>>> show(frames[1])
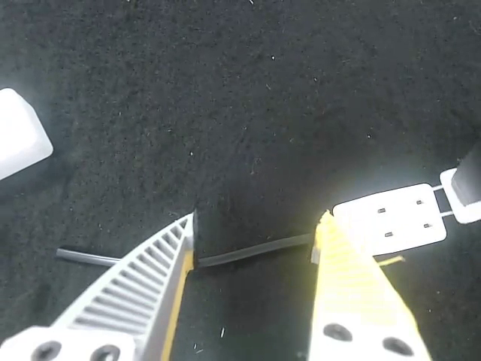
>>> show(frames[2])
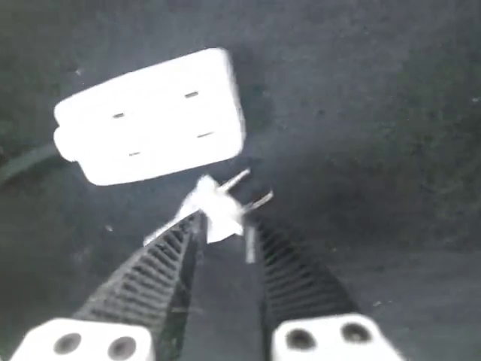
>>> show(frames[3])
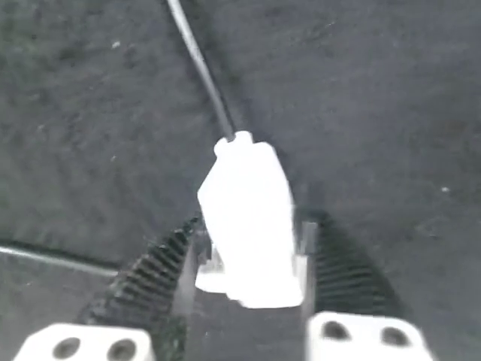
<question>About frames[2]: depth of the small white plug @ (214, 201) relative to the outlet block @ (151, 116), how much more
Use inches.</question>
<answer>0.9</answer>
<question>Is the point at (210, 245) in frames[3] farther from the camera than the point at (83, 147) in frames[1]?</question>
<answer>No</answer>
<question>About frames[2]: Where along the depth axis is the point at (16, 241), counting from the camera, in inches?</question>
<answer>5.2</answer>
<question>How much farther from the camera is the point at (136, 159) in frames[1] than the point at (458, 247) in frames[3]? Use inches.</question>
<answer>1.5</answer>
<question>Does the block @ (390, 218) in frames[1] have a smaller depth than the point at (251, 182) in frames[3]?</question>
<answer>No</answer>
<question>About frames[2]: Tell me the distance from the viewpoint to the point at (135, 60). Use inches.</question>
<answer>3.9</answer>
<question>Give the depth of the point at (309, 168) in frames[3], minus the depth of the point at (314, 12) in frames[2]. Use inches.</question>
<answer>1.2</answer>
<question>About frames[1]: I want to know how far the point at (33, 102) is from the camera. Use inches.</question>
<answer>7.0</answer>
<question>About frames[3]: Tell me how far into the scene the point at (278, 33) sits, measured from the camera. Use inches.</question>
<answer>4.0</answer>
